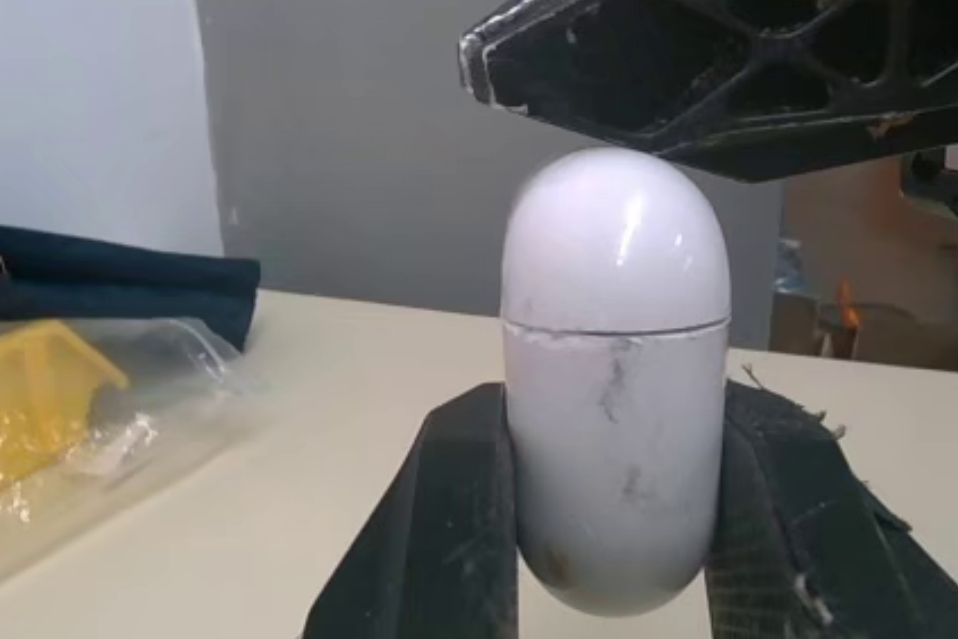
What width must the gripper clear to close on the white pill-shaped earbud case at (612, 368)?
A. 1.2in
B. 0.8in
B.
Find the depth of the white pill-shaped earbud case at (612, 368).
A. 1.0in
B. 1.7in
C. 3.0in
C.
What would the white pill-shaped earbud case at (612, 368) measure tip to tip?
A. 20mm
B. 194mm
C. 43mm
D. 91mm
C.
